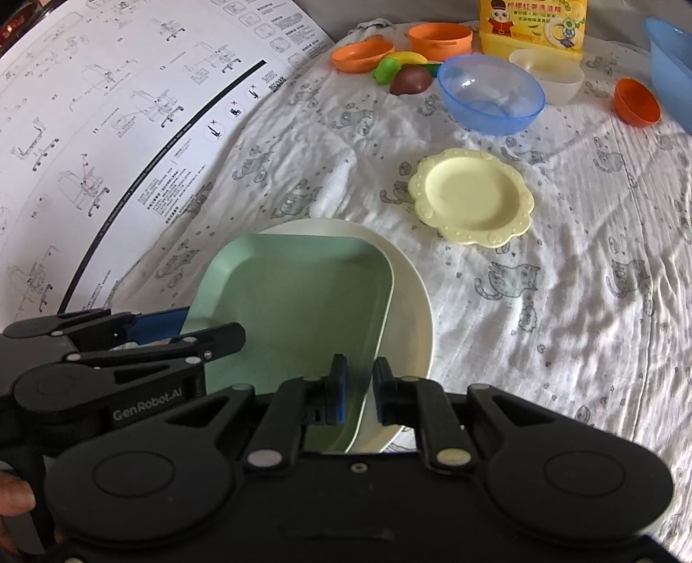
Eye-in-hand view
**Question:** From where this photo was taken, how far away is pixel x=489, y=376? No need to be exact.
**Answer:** 0.18 m

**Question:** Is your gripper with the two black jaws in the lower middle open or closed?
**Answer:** Nearly closed

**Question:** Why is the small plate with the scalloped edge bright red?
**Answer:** The small plate with the scalloped edge isn't red; it is pale yellow.

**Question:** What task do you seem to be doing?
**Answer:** Stacking or sorting plates

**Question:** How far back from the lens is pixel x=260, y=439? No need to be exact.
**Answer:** 0.06 m

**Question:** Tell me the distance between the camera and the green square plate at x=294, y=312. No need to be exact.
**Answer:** 0.19 m

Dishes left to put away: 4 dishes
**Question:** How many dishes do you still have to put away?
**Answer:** I still have 4 dishes to put away.

